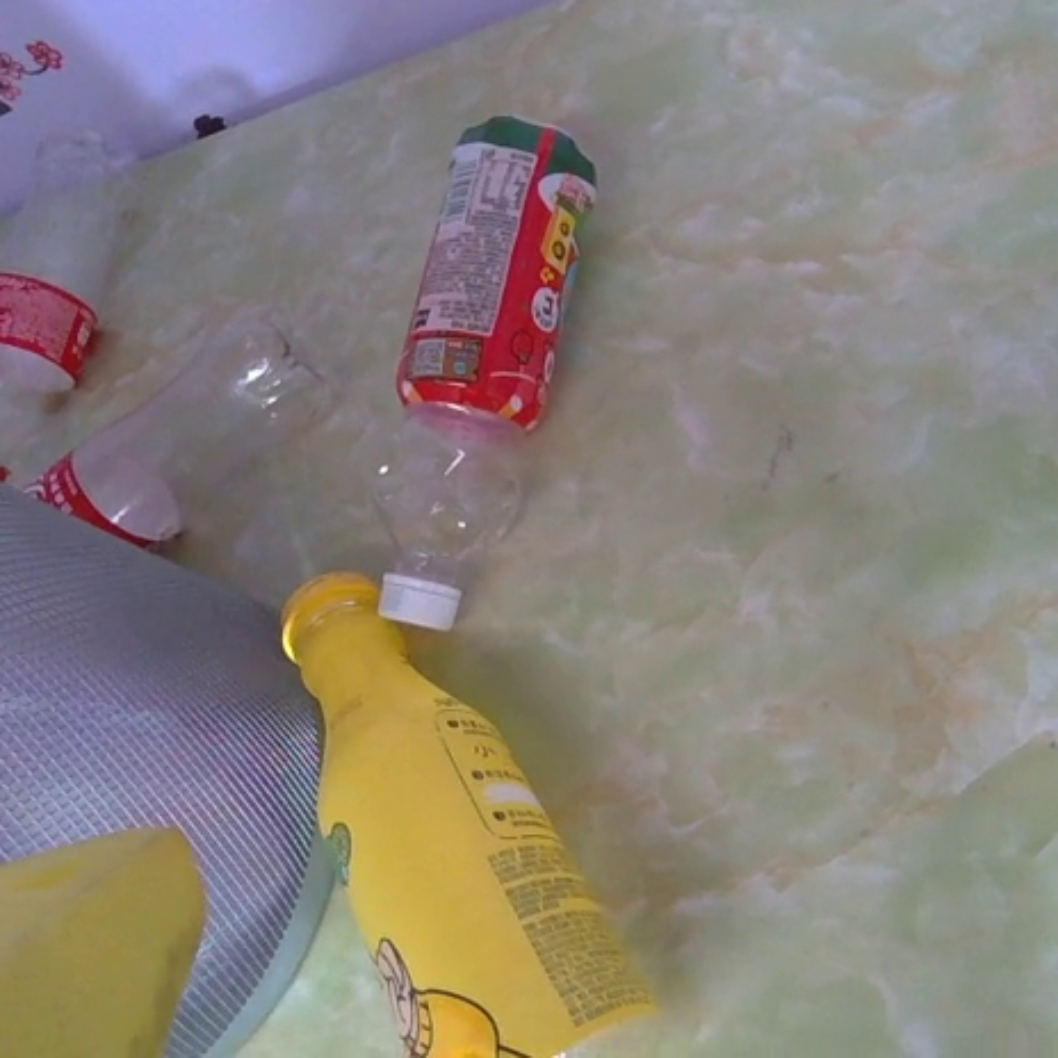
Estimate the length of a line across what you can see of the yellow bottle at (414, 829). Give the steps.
Physical span ~ 6.2 cm
Opposite edges: (340, 867), (523, 775)
Span in pixels = sqrt((523 - 340)**2 + (867 - 775)**2) = 205 px
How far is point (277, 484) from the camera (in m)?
0.442
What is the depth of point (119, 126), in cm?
61.3
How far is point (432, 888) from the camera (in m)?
0.251
